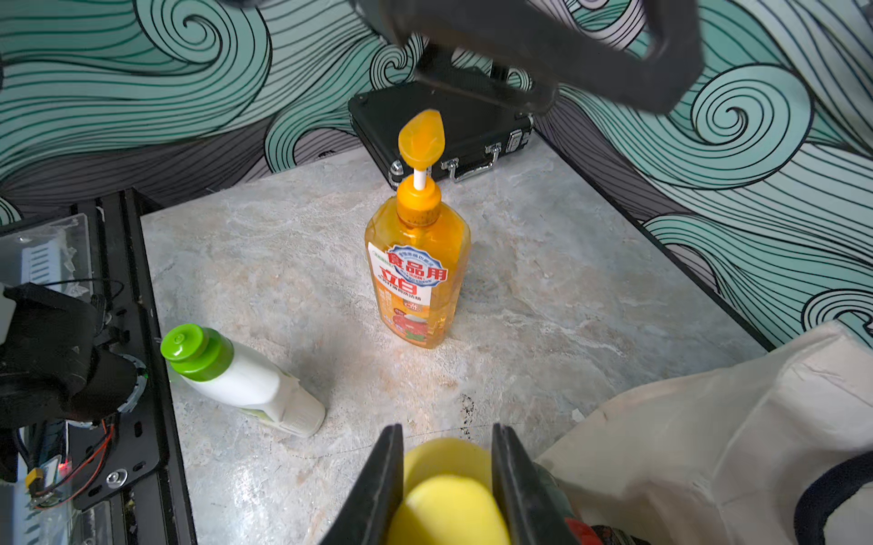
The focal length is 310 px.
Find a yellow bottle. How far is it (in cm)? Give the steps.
Pixel: (416, 239)
Edges: (374, 215), (470, 238)
Span in pixels = √((470 − 374)² + (238 − 215)²) = 99 px
Real span ≈ 8.4 cm
Depth = focal length × real span ÷ span in pixels = 310 × 8.4 ÷ 99 = 26.3 cm
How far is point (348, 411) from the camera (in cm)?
35.4
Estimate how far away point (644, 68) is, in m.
0.079
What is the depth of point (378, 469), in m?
0.077
